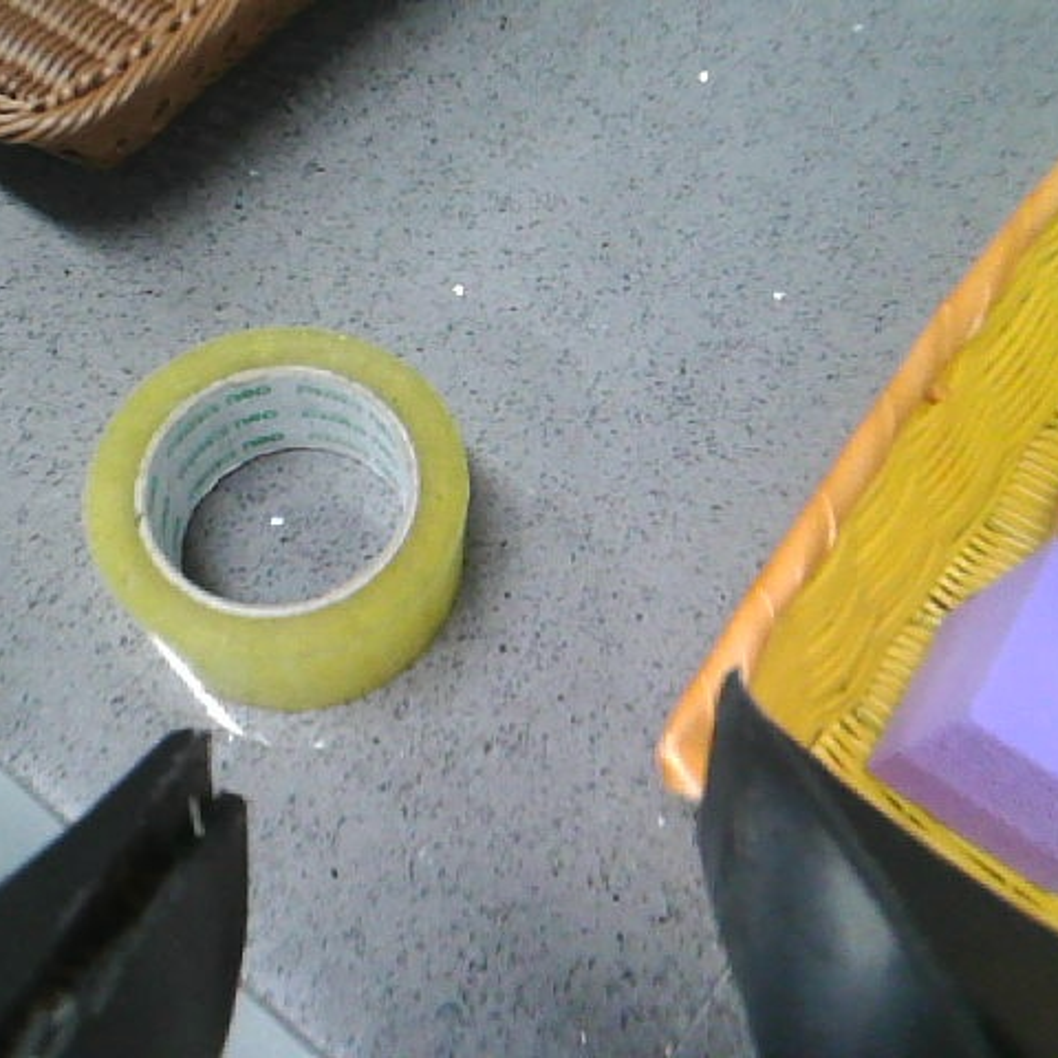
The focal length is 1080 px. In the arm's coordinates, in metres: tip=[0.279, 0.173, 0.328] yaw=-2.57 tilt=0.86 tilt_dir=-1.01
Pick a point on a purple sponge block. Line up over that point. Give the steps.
Purple sponge block: at (1021, 732)
Spot straight below the gripper: (461, 985)
Error right in the picture: about 0.132 m
Error up in the picture: about 0.046 m
Picture right, in the arm's axes = (cos(yaw), sin(yaw)) = (cos(-2.57), sin(-2.57)) = (-0.841, -0.541)
Picture up, in the arm's axes = (-sin(yaw), cos(yaw)) = (0.541, -0.841)
Move = error right * picture right + error up * picture up = 0.132 * (-0.841, -0.541) + 0.046 * (0.541, -0.841) = (-0.086, -0.110) m
Goal = tip + move = (0.279, 0.173) + (-0.086, -0.110) = (0.193, 0.063) m
Length of the move = sqrt((-0.086)^2 + (-0.110)^2) = 0.140 m
Already lined up (within 0.02 m)? 0.140 >= 0.02, so no
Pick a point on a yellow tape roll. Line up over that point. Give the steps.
Yellow tape roll: at (254, 395)
Spot straight below the gripper: (461, 985)
Error right in the picture: about -0.062 m
Error up in the picture: about 0.166 m
Picture right, in the arm's axes = (cos(yaw), sin(yaw)) = (cos(-2.57), sin(-2.57)) = (-0.841, -0.541)
Picture up, in the arm's axes = (-sin(yaw), cos(yaw)) = (0.541, -0.841)
Move = error right * picture right + error up * picture up = -0.062 * (-0.841, -0.541) + 0.166 * (0.541, -0.841) = (0.142, -0.106) m
Goal = tip + move = (0.279, 0.173) + (0.142, -0.106) = (0.421, 0.067) m
Length of the move = sqrt(0.142^2 + (-0.106)^2) = 0.177 m
Already lined up (within 0.02 m)? 0.177 >= 0.02, so no
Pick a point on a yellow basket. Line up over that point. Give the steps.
Yellow basket: at (1028, 375)
Spot straight below the gripper: (461, 985)
Error right in the picture: about 0.187 m
Error up in the picture: about 0.176 m
Picture right, in the arm's axes = (cos(yaw), sin(yaw)) = (cos(-2.57), sin(-2.57)) = (-0.841, -0.541)
Picture up, in the arm's axes = (-sin(yaw), cos(yaw)) = (0.541, -0.841)
Move = error right * picture right + error up * picture up = 0.187 * (-0.841, -0.541) + 0.176 * (0.541, -0.841) = (-0.062, -0.249) m
Goal = tip + move = (0.279, 0.173) + (-0.062, -0.249) = (0.217, -0.076) m
Length of the move = sqrt((-0.062)^2 + (-0.249)^2) = 0.257 m
Already lined up (within 0.02 m)? 0.257 >= 0.02, so no
